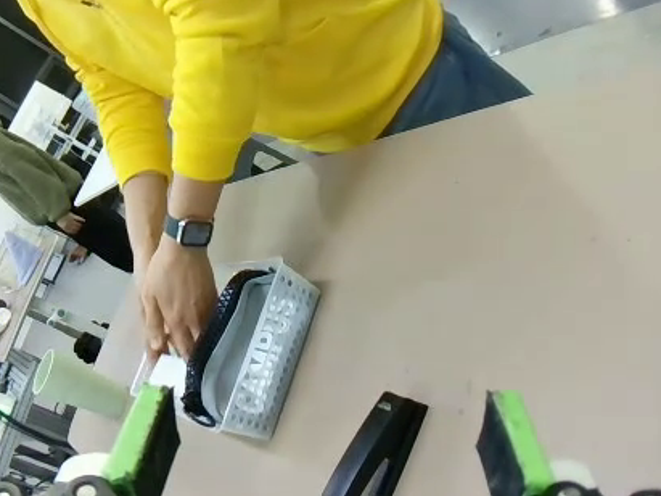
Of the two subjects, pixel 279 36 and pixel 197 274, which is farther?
pixel 197 274

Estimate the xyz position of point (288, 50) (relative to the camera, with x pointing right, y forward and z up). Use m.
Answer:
(-0.051, 0.709, 0.249)

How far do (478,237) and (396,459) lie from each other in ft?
0.746

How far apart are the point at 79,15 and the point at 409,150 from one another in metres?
0.495

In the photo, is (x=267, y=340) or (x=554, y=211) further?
(x=267, y=340)

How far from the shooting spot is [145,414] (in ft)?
0.395

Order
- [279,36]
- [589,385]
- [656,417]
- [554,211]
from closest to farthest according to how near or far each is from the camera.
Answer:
1. [656,417]
2. [589,385]
3. [554,211]
4. [279,36]

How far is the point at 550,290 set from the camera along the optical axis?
18.69 inches

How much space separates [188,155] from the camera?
2.127 feet

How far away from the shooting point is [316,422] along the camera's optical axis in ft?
2.030

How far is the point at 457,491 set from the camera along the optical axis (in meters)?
0.448

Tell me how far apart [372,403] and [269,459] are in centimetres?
16.0

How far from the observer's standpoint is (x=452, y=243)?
590 millimetres

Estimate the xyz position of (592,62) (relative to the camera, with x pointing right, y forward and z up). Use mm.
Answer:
(826, 1634, 567)

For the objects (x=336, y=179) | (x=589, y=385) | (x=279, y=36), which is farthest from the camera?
(x=336, y=179)

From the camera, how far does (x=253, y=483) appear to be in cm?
64.3

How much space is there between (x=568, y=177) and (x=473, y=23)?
1.905 meters

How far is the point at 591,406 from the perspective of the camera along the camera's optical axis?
1.302ft

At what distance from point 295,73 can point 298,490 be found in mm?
511

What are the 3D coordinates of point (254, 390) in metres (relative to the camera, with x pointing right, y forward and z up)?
(-0.084, 0.645, -0.162)

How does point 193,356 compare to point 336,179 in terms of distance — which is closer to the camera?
point 193,356

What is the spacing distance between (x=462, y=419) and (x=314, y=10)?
0.504m

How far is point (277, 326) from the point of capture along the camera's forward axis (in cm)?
67.6
